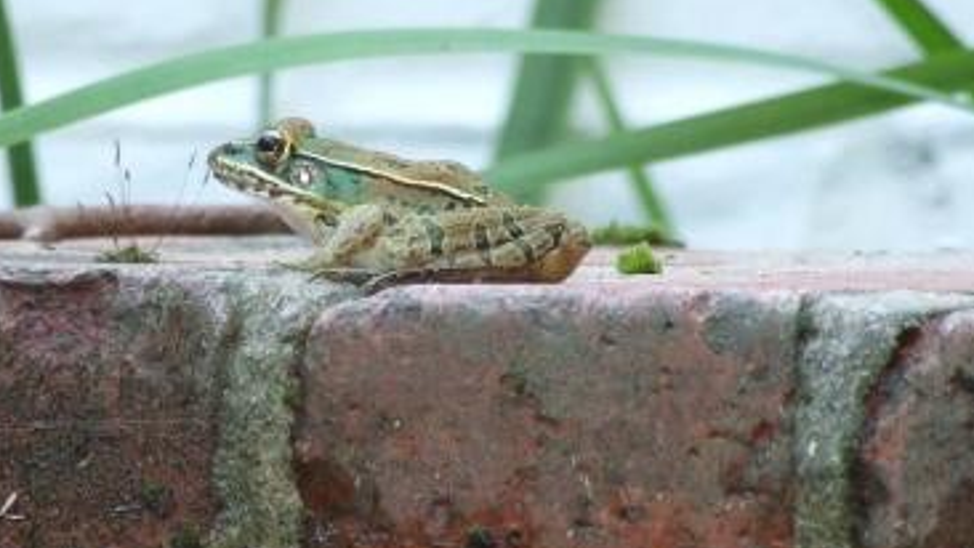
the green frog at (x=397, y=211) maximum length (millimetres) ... 65
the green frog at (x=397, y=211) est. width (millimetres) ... 22
